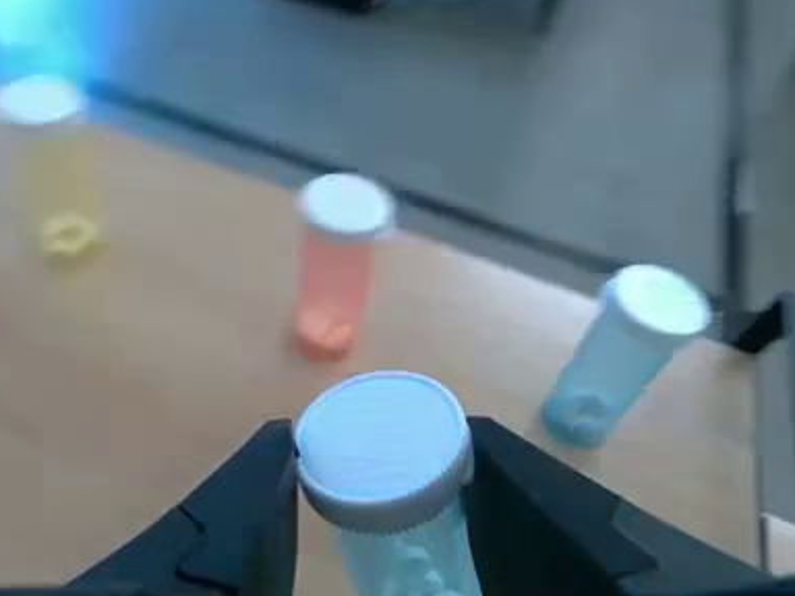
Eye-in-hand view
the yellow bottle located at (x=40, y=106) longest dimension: 6.5 cm.
